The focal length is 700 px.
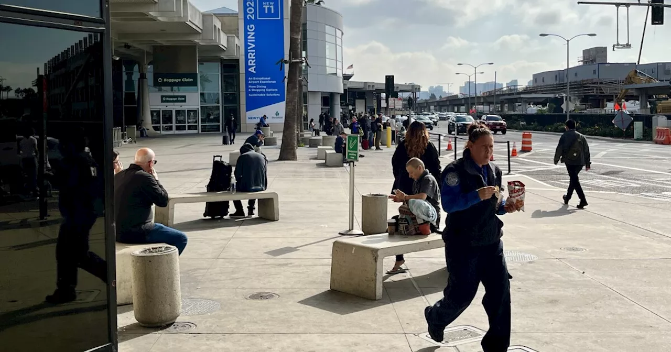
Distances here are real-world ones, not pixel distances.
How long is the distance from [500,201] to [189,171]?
1775 centimetres

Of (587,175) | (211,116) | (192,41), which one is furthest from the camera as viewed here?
(211,116)

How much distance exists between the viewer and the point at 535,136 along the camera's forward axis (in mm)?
56156

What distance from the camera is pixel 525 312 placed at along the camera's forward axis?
21.8ft

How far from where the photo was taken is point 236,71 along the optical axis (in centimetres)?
6134

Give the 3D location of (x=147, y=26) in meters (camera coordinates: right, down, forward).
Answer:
(-11.14, -8.84, 41.22)

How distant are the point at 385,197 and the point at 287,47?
47.1m

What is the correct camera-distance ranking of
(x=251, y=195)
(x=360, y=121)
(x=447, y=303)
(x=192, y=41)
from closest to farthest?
(x=447, y=303) < (x=251, y=195) < (x=360, y=121) < (x=192, y=41)

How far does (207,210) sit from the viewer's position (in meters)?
12.4

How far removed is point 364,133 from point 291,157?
377 inches

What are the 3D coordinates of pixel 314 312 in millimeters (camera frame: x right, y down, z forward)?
(-202, 1301, 6629)

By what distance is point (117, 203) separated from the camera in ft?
23.6

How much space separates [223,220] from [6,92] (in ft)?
27.1

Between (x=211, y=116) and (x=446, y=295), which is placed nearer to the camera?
(x=446, y=295)

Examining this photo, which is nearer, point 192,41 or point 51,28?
point 51,28

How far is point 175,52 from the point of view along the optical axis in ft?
166

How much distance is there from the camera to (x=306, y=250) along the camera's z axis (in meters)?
9.66

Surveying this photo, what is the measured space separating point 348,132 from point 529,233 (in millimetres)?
28751

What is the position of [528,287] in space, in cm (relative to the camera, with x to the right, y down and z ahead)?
(211, 122, 759)

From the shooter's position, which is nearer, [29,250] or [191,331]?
[29,250]

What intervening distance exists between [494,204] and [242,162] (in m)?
7.59

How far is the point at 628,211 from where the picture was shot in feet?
45.0

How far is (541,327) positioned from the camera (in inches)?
242
